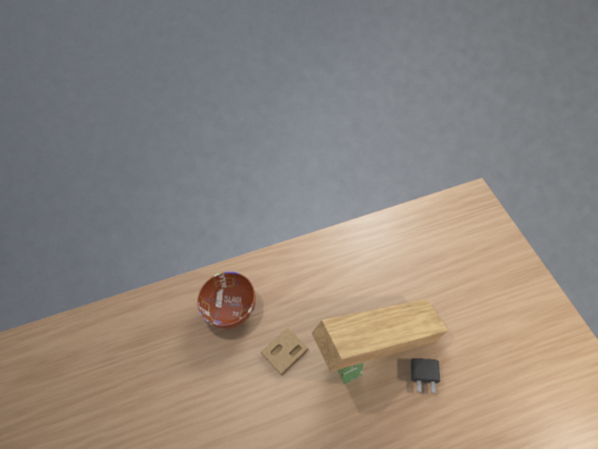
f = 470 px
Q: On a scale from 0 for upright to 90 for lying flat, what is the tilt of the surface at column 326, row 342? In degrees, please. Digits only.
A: 32
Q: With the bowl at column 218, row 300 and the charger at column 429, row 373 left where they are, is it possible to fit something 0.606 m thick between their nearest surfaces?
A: no
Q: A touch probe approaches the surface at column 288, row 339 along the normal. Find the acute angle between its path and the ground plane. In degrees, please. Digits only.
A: 90
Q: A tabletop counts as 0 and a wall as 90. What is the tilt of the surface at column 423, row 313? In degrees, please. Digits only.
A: 31
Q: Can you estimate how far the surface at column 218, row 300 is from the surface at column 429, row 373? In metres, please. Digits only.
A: 0.393
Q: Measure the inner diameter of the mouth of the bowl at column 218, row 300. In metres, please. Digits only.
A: 0.100
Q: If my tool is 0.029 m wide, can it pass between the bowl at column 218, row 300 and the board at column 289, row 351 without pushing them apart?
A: yes
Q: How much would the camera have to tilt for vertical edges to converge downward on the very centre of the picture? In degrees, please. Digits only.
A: 34
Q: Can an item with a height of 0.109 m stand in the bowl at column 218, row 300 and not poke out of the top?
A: no
